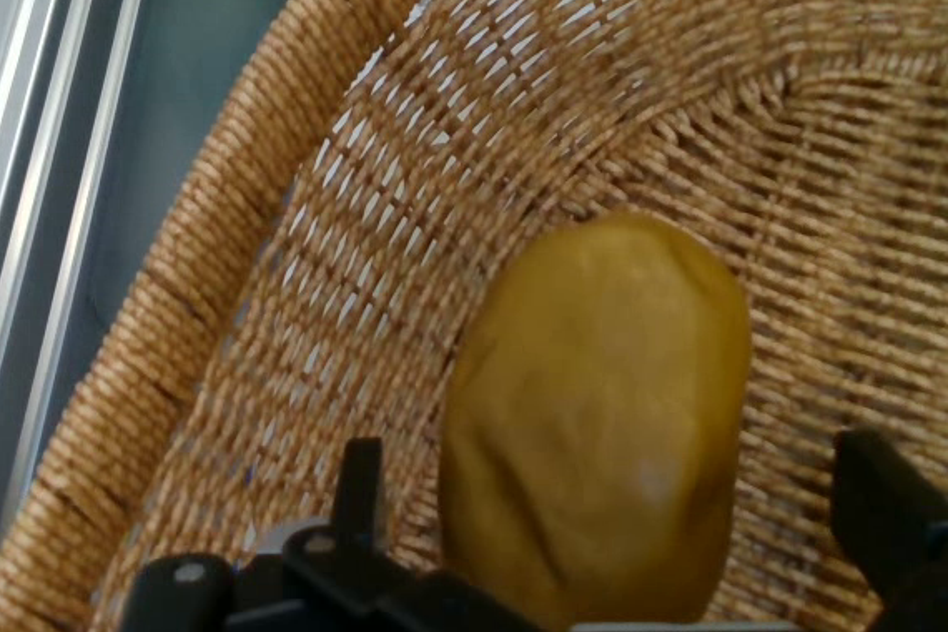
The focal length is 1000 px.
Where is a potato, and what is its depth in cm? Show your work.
Location: (597, 416)
Edges: (445, 405), (739, 437)
Span in the image = sqrt((739 - 445)^2 + (437 - 405)^2) = 296 px
Real span ≈ 5.2 cm
Depth = focal length * real span / span in the image = 1000 * 5.2 / 296 = 17.6 cm
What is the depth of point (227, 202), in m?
0.20
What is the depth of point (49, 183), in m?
0.39
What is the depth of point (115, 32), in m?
0.43
